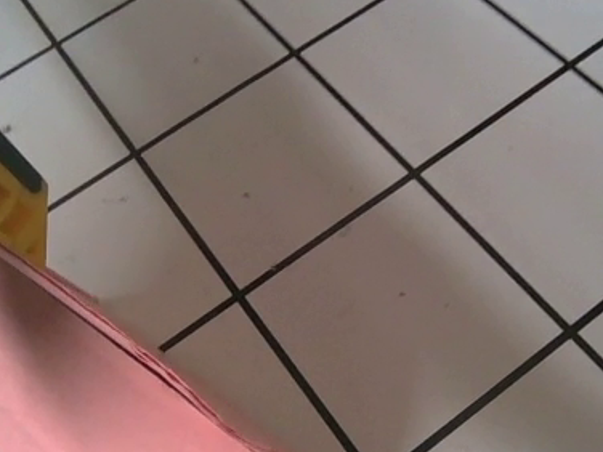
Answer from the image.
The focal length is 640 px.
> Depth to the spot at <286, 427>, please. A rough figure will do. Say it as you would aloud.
Two hundred fifty-one millimetres.
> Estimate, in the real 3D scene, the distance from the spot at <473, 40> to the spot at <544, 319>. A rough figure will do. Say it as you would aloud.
One hundred fifty-six millimetres.
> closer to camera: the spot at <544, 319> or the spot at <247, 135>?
The spot at <544, 319>.
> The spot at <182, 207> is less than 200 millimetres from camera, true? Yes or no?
No.
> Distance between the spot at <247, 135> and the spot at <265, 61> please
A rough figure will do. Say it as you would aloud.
Forty-eight millimetres.
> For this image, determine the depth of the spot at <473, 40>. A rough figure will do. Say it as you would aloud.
Three hundred thirty-four millimetres.
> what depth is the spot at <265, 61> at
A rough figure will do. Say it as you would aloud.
Three hundred forty-six millimetres.
